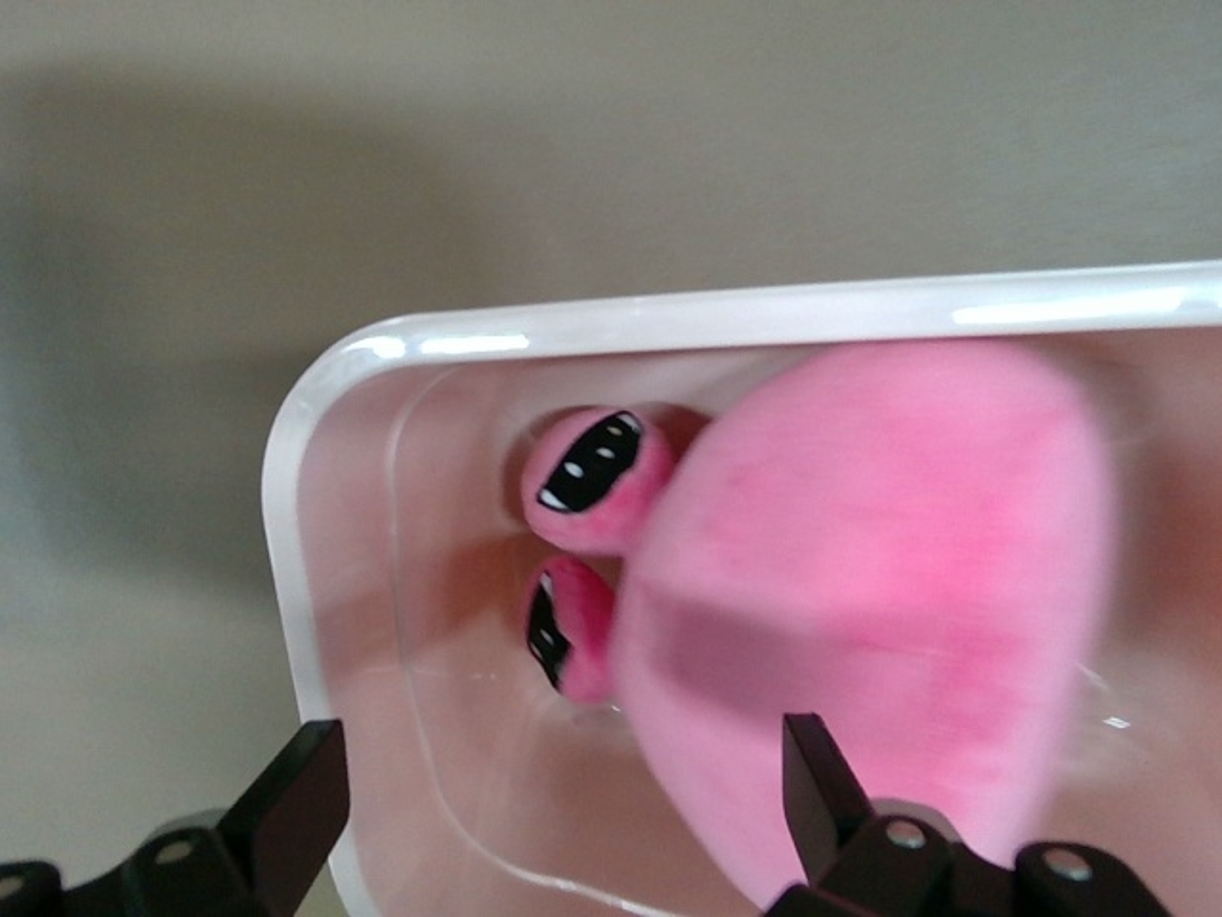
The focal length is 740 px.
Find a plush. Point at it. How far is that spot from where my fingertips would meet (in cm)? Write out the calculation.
Where the fingertips would meet: at (566, 730), depth ≈ 16.4 cm
Plush: at (875, 549), depth ≈ 20.1 cm
Forward = object depth - fingertip depth = 20.1 - 16.4 = 3.7 cm
Right of the fingertips ≈ 8.2 cm
Down from the fingertips ≈ -3.6 cm
Distance = √(forward² + right² + down²) = √(3.7² + 8.2² + (-3.6)²) = 9.7 cm
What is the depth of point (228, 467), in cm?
38.6
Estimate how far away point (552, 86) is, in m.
0.306
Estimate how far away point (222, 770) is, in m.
0.440
